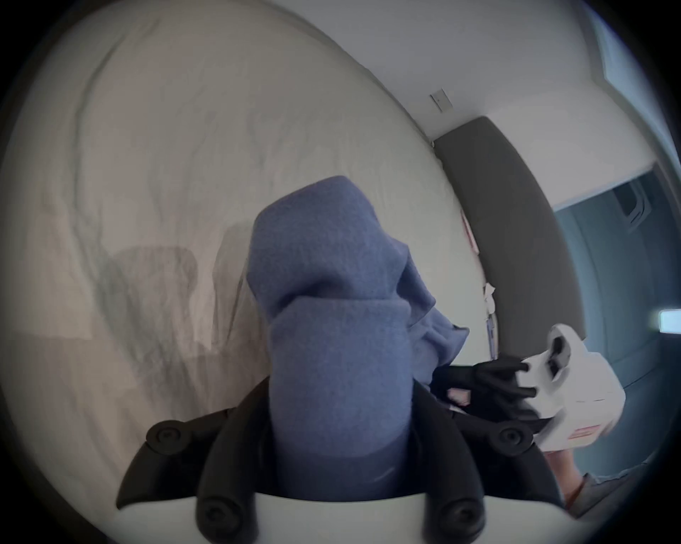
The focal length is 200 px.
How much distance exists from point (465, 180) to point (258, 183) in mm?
1291

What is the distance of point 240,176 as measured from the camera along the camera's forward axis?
0.102 m

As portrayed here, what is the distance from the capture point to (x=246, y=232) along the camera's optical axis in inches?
3.91

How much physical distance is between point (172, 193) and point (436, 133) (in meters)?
1.642

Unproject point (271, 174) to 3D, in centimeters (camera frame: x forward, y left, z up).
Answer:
(11.7, 4.6, 6.5)

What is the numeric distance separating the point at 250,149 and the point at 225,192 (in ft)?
0.133

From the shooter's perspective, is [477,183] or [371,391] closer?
[371,391]

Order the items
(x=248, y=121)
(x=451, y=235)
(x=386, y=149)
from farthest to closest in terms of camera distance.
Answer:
(x=451, y=235)
(x=386, y=149)
(x=248, y=121)

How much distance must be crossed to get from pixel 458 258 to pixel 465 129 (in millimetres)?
1234

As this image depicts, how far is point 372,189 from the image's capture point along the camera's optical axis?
21.2cm

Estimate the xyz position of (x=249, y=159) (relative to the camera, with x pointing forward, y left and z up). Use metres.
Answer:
(0.108, 0.058, 0.073)

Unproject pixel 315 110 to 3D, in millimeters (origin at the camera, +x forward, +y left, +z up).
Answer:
(182, 29, 188)

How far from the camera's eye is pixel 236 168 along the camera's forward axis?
3.96 inches

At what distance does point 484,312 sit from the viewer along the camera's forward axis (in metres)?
0.626

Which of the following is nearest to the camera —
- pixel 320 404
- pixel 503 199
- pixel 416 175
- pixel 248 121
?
pixel 320 404

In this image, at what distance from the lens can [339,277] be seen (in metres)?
0.066

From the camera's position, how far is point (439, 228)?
0.391 meters

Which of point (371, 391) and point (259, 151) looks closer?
point (371, 391)

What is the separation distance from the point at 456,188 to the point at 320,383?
1316 millimetres

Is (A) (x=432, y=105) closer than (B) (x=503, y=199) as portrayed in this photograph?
No

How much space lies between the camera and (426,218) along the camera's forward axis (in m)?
0.338

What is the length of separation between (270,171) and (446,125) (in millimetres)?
1582

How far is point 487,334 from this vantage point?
0.600 metres
